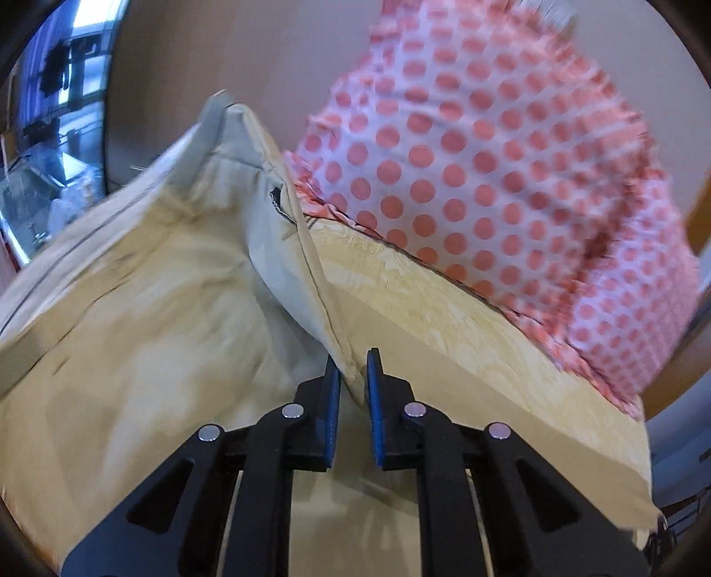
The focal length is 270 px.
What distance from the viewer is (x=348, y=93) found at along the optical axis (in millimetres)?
315

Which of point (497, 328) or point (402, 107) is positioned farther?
point (497, 328)

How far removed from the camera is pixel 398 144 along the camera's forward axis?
0.916ft

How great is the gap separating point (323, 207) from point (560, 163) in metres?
0.326

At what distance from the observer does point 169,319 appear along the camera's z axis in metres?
0.158

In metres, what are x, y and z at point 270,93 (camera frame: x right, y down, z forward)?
(-0.146, -0.340, 0.370)

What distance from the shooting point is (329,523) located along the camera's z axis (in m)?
0.115

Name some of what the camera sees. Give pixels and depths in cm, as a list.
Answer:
- pants [146, 311]: 15.2 cm
- bed [465, 337]: 28.4 cm

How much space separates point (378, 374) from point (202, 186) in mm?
227

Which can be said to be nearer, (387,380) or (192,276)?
(387,380)

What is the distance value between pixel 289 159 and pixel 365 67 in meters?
0.188

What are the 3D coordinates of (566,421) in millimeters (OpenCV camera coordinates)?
(286, 180, 254)

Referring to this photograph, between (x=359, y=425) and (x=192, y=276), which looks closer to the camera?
(x=359, y=425)

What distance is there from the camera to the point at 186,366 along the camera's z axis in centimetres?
14.4

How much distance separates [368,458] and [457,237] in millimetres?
262

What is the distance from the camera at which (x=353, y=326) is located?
0.770 ft

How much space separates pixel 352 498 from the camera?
0.131m

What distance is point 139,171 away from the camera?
18.59 inches
